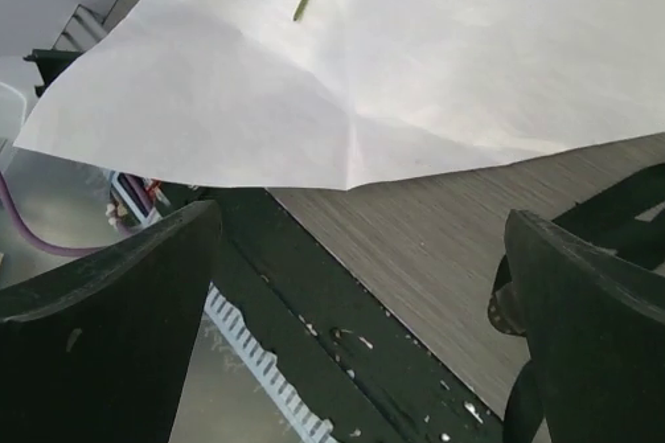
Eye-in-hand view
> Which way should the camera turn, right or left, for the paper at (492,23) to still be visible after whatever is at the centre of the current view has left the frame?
right
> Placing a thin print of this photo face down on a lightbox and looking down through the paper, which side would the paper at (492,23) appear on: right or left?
left
